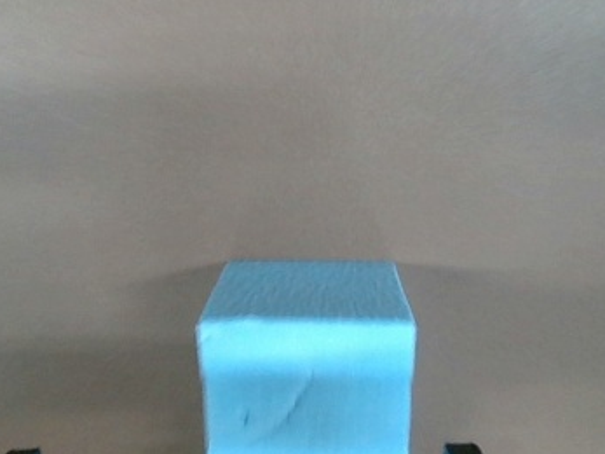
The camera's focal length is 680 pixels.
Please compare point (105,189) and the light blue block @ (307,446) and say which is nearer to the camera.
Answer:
Looks like the light blue block @ (307,446).
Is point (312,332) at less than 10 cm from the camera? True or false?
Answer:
false
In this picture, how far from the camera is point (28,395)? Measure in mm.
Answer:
It's about 260 mm away.
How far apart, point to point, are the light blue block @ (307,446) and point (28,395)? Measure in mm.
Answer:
The distance is about 128 mm.
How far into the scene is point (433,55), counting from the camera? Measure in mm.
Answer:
228 mm, roughly.
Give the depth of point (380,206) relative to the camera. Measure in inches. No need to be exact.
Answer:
About 9 in.
